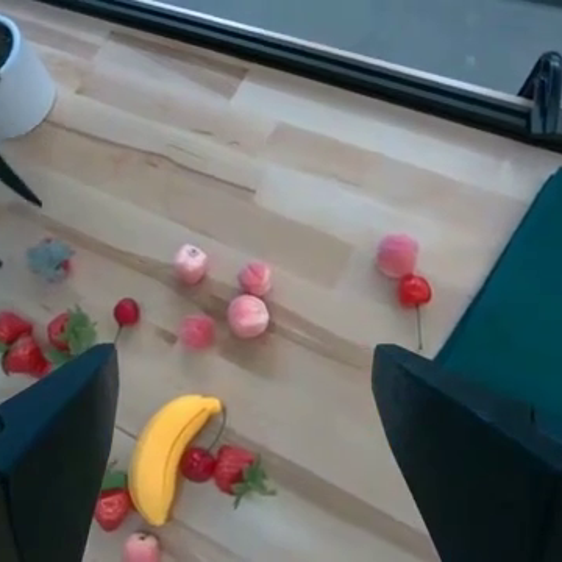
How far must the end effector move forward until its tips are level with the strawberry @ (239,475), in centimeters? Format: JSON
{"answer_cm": 18.3}
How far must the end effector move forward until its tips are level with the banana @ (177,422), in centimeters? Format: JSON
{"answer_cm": 21.2}
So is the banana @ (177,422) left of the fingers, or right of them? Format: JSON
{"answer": "left"}
